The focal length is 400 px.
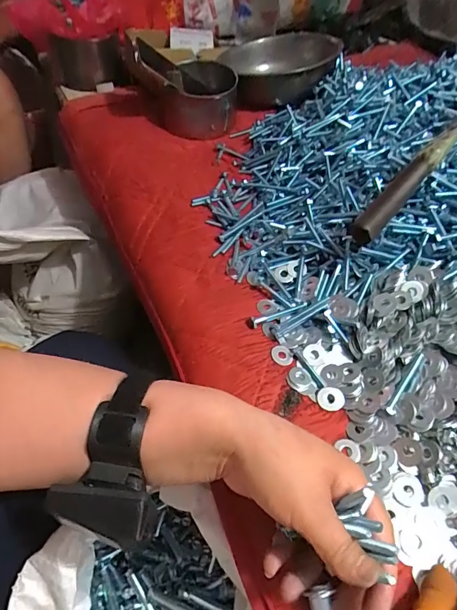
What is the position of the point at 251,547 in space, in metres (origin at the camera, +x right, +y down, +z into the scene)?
(0.017, 0.176, 0.291)

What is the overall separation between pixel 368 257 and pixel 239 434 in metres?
0.25

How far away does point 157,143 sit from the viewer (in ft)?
2.07

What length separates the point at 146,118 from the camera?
0.70 meters

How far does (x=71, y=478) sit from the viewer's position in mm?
266

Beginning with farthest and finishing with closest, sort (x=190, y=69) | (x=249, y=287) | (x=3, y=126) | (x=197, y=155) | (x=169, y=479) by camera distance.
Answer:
(x=3, y=126) → (x=190, y=69) → (x=197, y=155) → (x=249, y=287) → (x=169, y=479)

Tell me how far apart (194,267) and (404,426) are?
0.862 ft

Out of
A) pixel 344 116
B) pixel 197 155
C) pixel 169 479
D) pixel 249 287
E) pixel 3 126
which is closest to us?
pixel 169 479

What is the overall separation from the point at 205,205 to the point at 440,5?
86.6 centimetres

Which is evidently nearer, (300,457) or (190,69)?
(300,457)

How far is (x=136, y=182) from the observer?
566 mm

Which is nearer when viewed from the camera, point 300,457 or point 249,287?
point 300,457

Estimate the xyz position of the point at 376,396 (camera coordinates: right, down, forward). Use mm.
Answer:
(130, 80, 352)

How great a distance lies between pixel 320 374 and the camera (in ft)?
1.24

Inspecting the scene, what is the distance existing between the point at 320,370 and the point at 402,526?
0.14 meters

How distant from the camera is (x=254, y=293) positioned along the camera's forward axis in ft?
1.44

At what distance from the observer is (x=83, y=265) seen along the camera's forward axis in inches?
27.24

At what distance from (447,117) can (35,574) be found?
67.8 cm

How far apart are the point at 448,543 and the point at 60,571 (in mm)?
295

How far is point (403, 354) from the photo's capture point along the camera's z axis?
0.36m

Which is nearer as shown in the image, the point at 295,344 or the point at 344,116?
the point at 295,344

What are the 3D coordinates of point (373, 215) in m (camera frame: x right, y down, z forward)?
(0.140, -0.087, 0.389)

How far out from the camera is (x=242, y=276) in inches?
17.75
